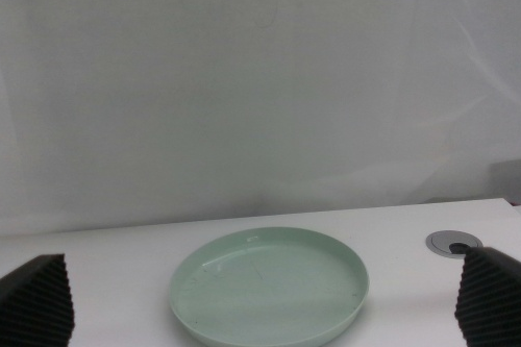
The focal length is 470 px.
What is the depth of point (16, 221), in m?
0.61
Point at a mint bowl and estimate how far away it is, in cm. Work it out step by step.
Pixel: (272, 282)
Edge pixels: (170, 287), (368, 287)
Size in pixels = 368 - 170 = 198 px
Real size ~ 18.4 cm
Distance = focal length * real size / size in pixels = 470 * 18.4 / 198 = 43.7 cm
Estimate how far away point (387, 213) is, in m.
0.59
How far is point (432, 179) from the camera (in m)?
0.64
